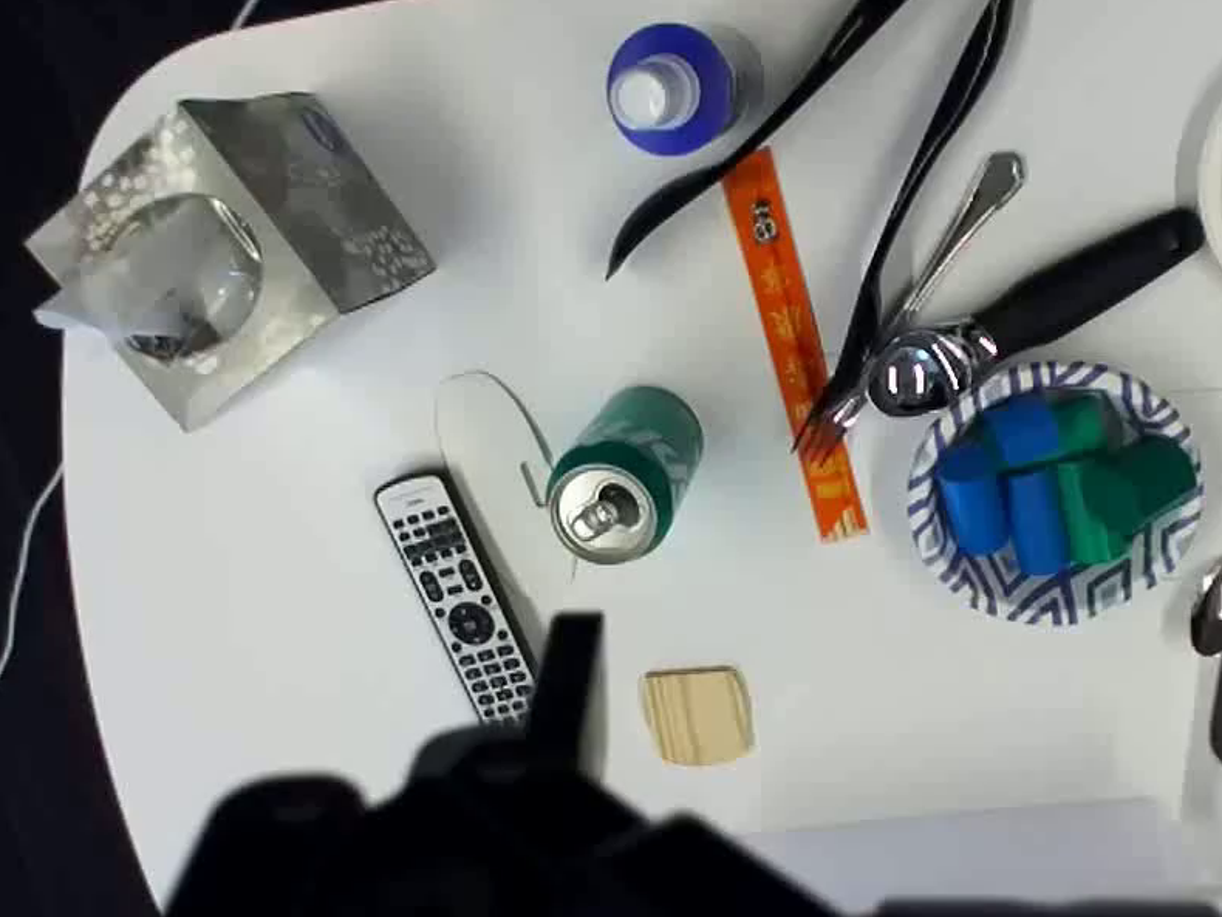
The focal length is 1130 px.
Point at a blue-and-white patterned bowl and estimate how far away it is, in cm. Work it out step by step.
Pixel: (1043, 596)
Edges: (908, 494), (1204, 494)
Apparent size = 1204 − 908 = 296 px
Physical size ≈ 15.1 cm
Distance from the camera = focal length × physical size ÷ apparent size = 1130 × 15.1 ÷ 296 = 57.6 cm
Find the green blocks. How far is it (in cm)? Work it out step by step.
Pixel: (1102, 507)
Edges: (1063, 518), (1194, 480)
Apparent size = √((1194 − 1063)² + (518 − 480)²) = 136 px
Physical size ≈ 6.9 cm
Distance from the camera = focal length × physical size ÷ apparent size = 1130 × 6.9 ÷ 136 = 57.3 cm
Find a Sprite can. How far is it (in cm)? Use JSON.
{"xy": [636, 458], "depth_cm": 55.4}
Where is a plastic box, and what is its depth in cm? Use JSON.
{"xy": [996, 852], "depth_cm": 71.0}
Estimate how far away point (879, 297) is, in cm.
60.3
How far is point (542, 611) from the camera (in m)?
0.721
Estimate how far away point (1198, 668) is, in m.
0.671
